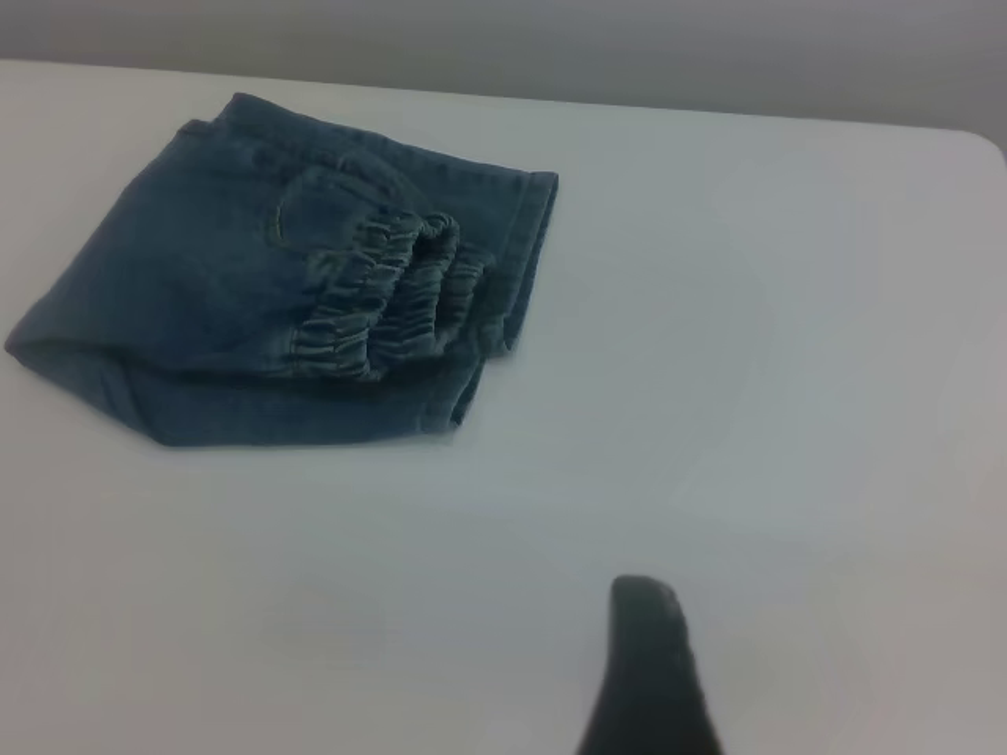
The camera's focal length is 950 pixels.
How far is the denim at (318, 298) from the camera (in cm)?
58.8
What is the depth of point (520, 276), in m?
0.621
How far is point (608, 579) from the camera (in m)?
0.491
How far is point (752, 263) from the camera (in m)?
0.641
